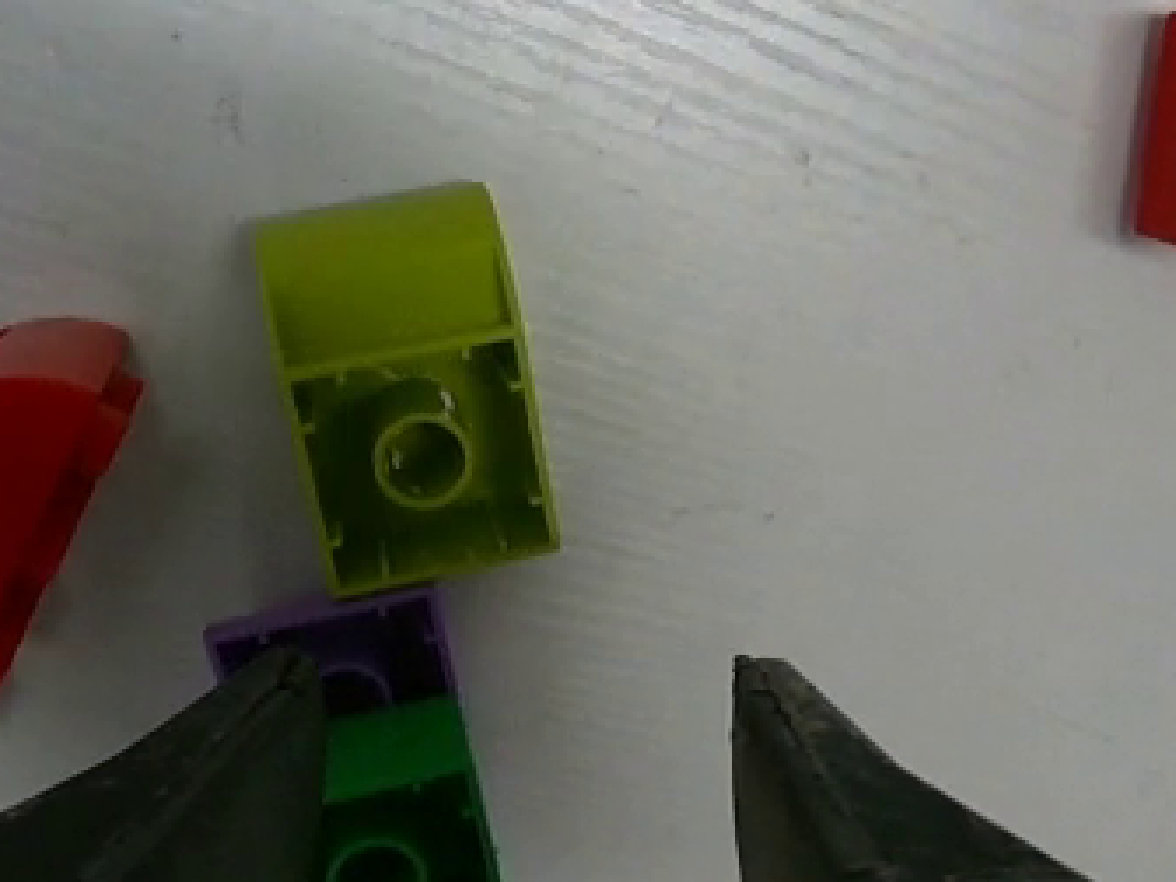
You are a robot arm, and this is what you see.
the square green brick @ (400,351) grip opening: 3.1 centimetres.
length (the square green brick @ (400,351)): 5.0 centimetres.
